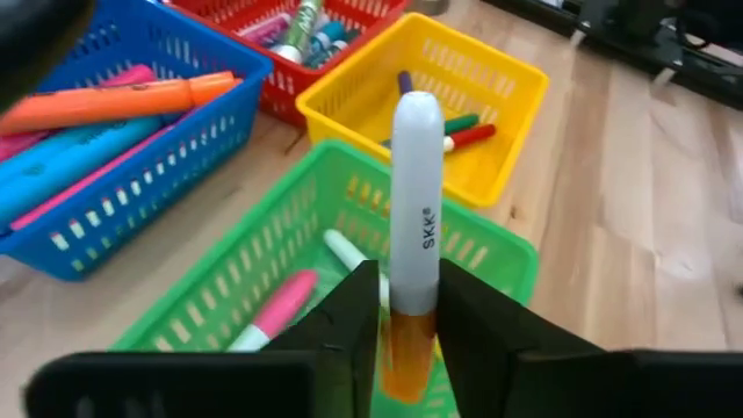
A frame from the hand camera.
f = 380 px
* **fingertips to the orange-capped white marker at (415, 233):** 3 centimetres
